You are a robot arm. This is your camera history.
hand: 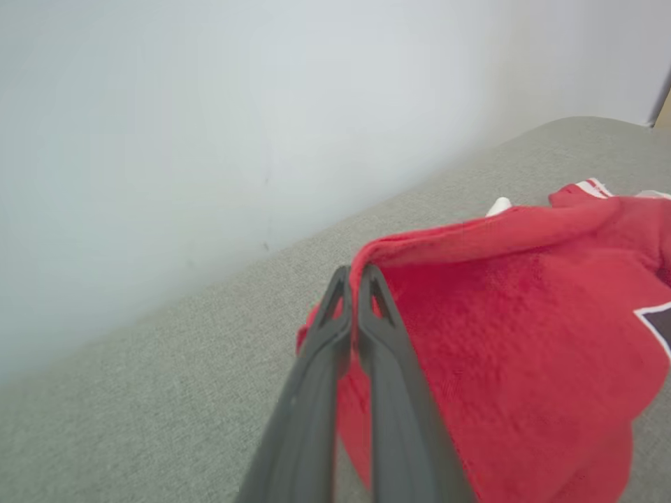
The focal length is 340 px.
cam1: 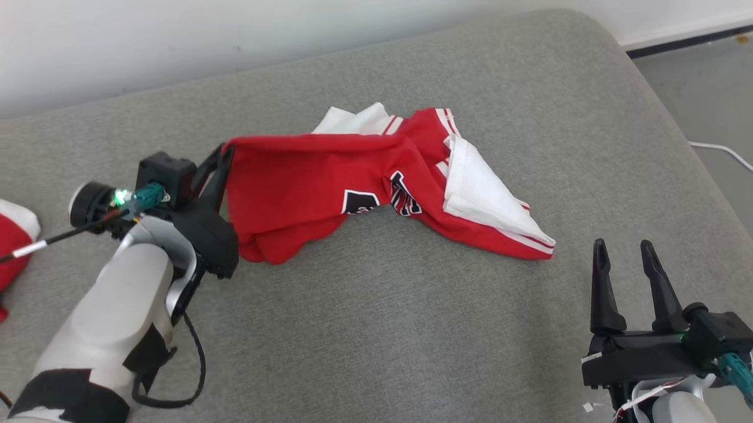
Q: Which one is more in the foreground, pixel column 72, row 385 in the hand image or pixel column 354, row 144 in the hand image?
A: pixel column 72, row 385 in the hand image
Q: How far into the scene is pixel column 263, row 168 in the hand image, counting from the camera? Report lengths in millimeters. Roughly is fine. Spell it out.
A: four hundred two millimetres
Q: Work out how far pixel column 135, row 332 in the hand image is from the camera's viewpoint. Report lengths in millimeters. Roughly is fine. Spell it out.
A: two hundred forty-eight millimetres
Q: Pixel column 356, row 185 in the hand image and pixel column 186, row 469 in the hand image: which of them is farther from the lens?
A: pixel column 356, row 185 in the hand image
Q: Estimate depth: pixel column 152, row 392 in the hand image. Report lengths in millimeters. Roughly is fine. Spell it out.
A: one hundred ninety-eight millimetres
